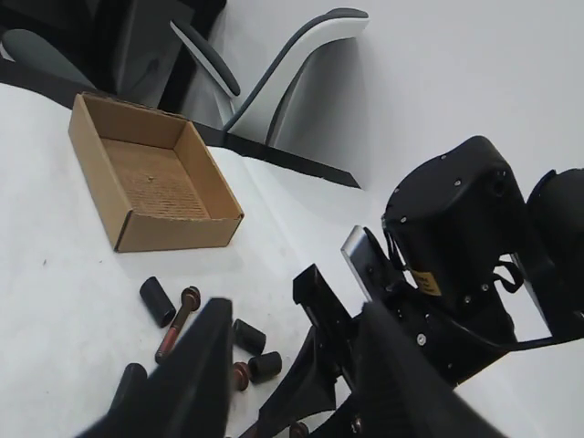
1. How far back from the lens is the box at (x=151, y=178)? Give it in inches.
~17.9 in
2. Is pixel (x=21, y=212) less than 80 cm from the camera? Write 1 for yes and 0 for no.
1
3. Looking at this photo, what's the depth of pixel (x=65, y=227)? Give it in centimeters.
~36.0 cm
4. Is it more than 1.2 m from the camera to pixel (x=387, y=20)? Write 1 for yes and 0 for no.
0
